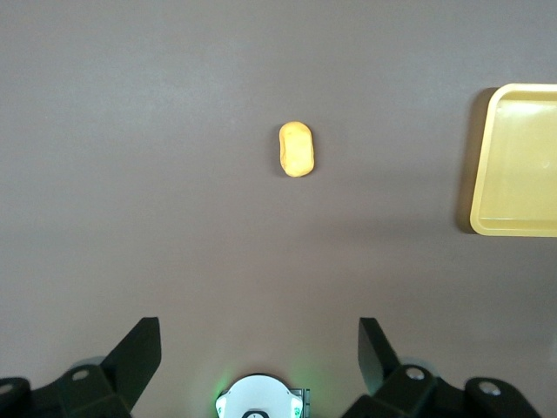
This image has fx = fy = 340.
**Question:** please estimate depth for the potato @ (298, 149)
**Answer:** ~551 mm

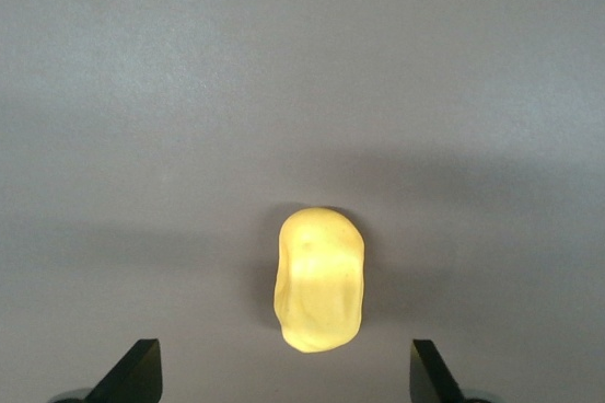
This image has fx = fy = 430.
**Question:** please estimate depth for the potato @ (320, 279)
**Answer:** ~236 mm

